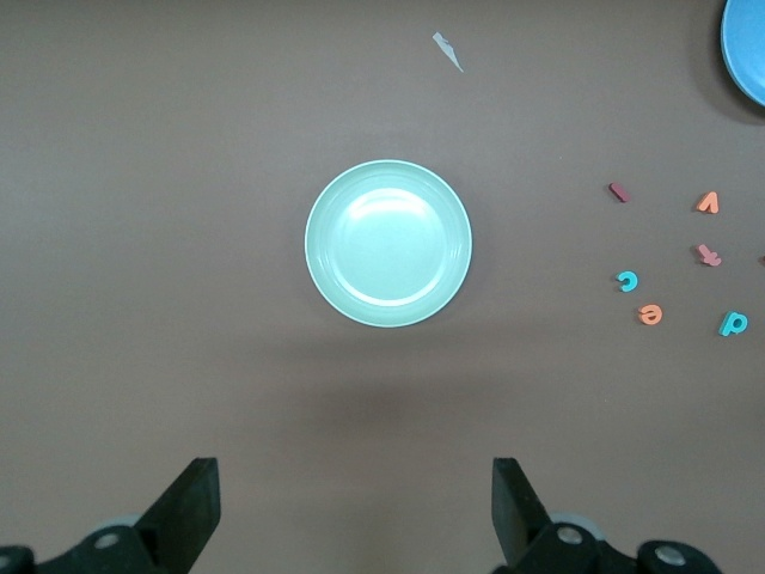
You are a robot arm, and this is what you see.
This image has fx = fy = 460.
What forward advance puts the fingertips level with the green plate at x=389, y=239, in metres? Roughly is fine.
about 0.41 m
Which way should the end effector shift to line up with the green plate, left or right?
right
To get the green plate straight ahead of the gripper, up or down in its camera view?
up
